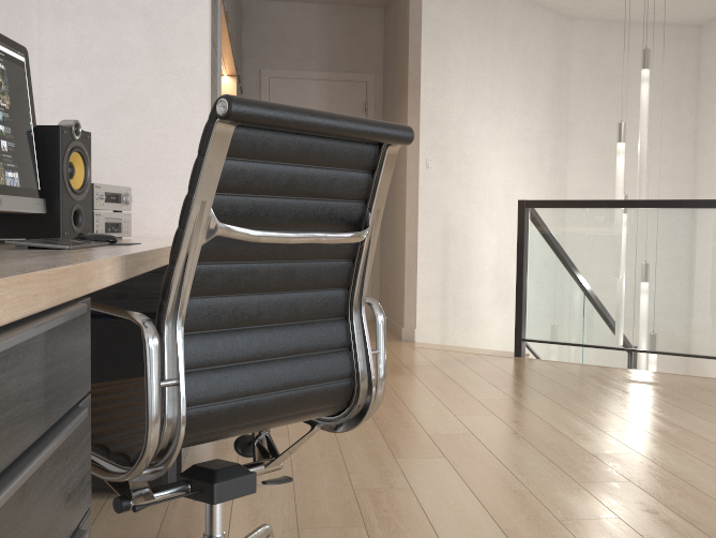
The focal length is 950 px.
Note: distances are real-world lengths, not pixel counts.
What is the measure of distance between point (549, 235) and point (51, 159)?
146 inches

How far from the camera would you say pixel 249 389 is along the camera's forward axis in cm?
164

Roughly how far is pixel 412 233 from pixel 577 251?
1399 mm

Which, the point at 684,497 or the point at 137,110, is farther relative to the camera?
the point at 137,110

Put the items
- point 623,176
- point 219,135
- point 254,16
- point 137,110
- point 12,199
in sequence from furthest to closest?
point 254,16 > point 623,176 > point 137,110 > point 12,199 > point 219,135

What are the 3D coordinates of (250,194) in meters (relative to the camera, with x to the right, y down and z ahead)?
(-0.17, -0.12, 1.57)

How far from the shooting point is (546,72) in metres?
8.08

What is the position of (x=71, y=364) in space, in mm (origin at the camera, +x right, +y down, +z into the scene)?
(-337, 113, 1145)

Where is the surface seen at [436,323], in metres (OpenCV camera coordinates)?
(0.57, 0.40, 6.94)

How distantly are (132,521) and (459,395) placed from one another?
7.40 feet

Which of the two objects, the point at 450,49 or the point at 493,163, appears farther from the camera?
the point at 493,163

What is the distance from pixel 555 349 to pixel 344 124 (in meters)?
5.06

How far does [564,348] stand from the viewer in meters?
6.50

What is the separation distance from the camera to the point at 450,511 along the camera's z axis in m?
2.67

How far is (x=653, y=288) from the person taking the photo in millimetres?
5439

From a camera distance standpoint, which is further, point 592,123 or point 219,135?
point 592,123

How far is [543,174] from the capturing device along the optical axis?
8.10 m

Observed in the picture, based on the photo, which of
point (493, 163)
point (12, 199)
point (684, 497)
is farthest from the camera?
point (493, 163)

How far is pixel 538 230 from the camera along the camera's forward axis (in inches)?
233

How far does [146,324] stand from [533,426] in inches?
106

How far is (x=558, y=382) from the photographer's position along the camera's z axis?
501cm

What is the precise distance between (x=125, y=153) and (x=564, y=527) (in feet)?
6.91

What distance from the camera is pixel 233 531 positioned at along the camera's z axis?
8.24 feet
